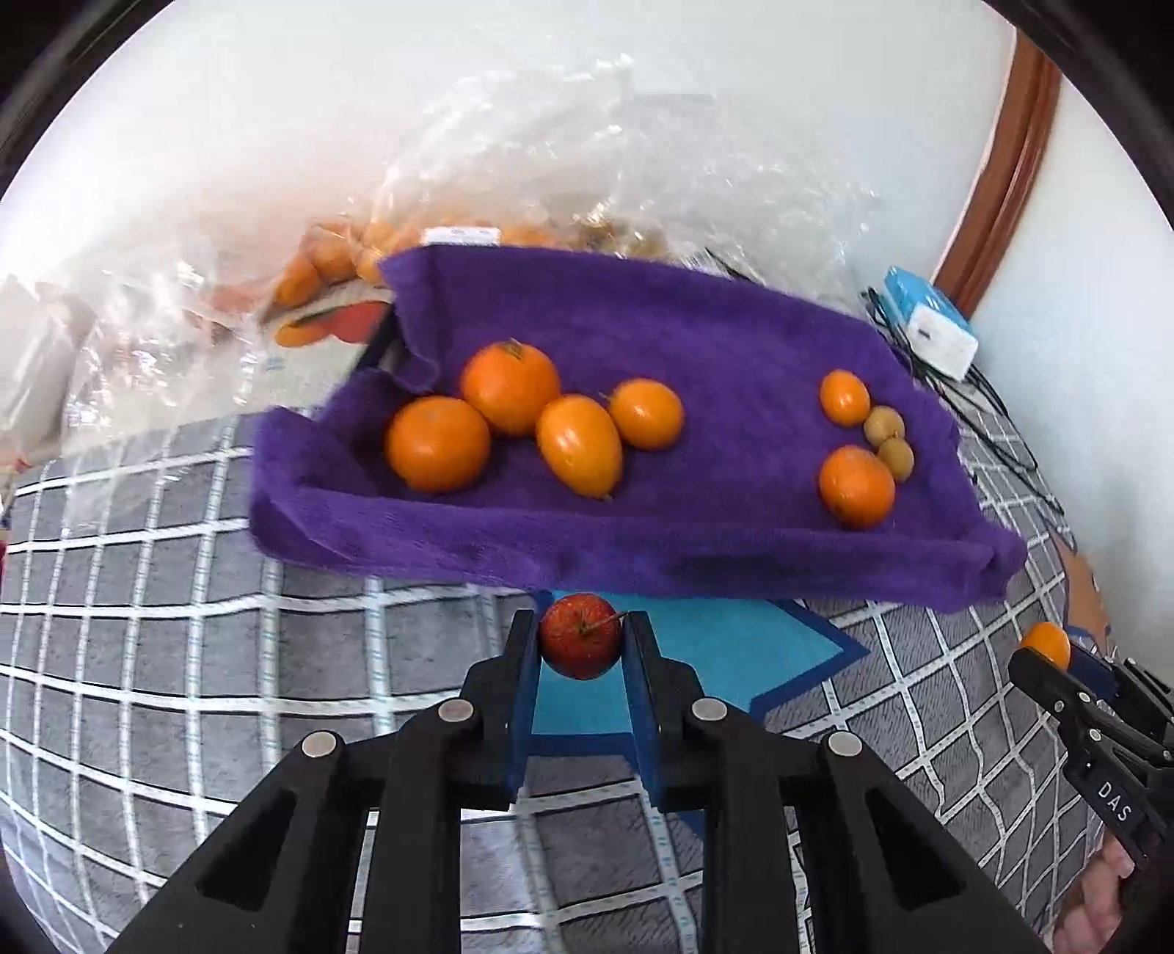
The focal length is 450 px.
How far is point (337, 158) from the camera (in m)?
0.251
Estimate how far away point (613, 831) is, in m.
0.118
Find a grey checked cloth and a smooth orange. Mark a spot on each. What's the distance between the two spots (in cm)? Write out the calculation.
Grey checked cloth: pixel (266, 660), depth ~ 12.6 cm
Smooth orange: pixel (646, 409), depth ~ 18.8 cm
Gap across the image ~ 17.0 cm
Depth gap = 18.8 - 12.6 = 6.2 cm
Total distance = sqrt(gap across the image**2 + depth gap**2) = sqrt(17.0**2 + 6.2**2) = 18.1 cm
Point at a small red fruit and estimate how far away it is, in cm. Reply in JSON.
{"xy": [580, 630], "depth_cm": 10.8}
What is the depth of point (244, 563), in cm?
14.5
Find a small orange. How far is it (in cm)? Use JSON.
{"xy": [438, 442], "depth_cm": 16.1}
